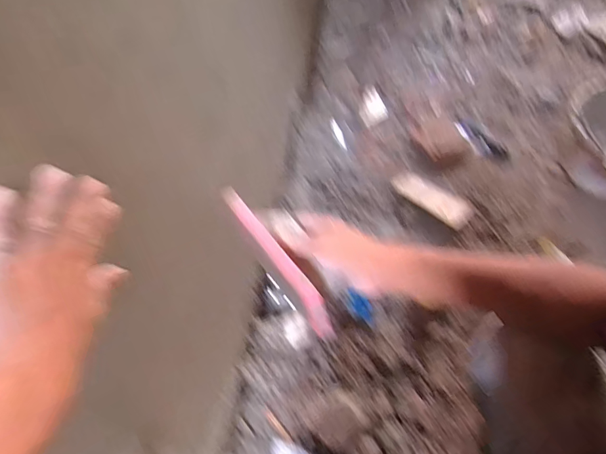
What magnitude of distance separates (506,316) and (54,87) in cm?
46.3

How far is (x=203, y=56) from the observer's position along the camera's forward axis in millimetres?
629

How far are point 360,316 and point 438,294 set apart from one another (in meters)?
0.468

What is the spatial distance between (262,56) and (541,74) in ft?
2.786

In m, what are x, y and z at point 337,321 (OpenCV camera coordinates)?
(0.080, 0.208, 0.853)

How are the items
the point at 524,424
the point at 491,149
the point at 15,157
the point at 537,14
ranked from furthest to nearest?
the point at 537,14 > the point at 491,149 > the point at 524,424 > the point at 15,157

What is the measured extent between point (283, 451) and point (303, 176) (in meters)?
0.615

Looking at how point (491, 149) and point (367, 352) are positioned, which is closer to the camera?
point (367, 352)

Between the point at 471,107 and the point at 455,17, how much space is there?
1.524 feet

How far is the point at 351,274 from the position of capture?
40.4cm

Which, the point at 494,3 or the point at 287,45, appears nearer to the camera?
the point at 287,45

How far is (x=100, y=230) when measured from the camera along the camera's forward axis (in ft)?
1.264

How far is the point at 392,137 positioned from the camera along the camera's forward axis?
105.1 centimetres

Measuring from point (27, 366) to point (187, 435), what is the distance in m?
0.385

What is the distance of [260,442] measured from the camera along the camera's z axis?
2.537 ft

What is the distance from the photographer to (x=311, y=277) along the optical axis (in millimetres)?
409

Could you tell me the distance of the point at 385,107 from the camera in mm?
1116

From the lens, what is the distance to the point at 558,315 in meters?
0.330

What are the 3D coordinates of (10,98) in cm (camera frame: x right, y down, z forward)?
(-21.9, -9.9, 32.9)

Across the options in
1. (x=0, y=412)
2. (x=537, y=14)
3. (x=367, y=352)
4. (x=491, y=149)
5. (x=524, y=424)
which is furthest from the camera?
(x=537, y=14)

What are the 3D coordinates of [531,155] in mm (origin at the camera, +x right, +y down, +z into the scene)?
(601, -189, 940)

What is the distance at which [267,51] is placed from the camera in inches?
34.87
